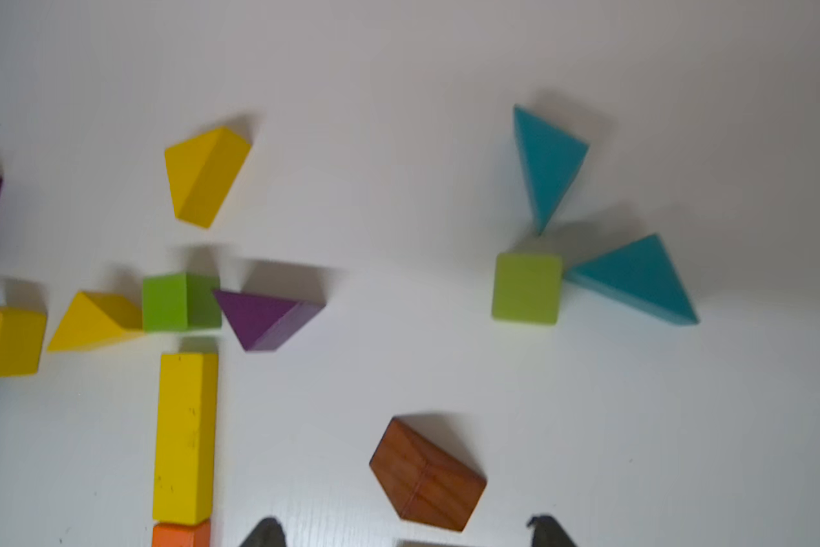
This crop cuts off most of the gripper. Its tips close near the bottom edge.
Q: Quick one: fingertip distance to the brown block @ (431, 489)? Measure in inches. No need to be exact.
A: 5 inches
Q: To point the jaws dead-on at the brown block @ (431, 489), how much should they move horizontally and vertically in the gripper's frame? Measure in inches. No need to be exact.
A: right: 1 inch; down: 3 inches
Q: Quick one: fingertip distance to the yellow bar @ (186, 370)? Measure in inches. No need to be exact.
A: 8 inches
